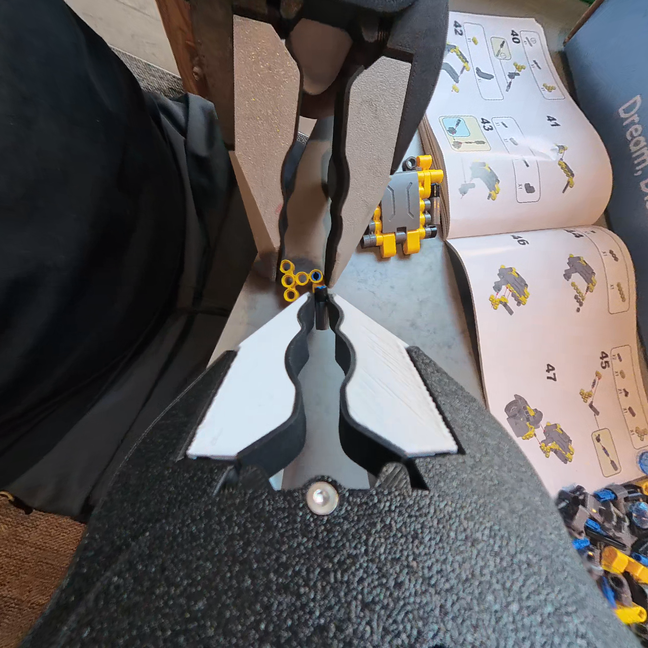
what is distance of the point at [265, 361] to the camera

Maybe 9.0 cm.

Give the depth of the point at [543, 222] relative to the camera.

About 19.6 cm from the camera.

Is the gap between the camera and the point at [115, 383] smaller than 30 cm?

Yes

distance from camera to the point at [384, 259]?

The point at [384, 259] sits about 17.8 cm away.

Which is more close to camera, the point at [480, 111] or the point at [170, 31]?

The point at [480, 111] is closer.

